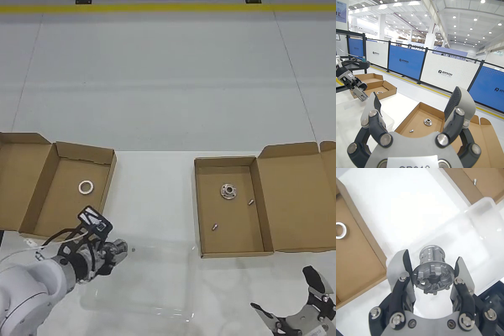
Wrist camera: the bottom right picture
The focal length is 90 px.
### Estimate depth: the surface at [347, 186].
292 millimeters

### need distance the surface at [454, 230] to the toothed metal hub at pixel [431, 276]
234 millimeters

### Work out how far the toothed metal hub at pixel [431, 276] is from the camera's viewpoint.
115 millimeters

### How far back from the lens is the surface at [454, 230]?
302 millimeters

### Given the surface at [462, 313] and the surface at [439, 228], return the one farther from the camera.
the surface at [439, 228]

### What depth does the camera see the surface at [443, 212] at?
300 millimeters

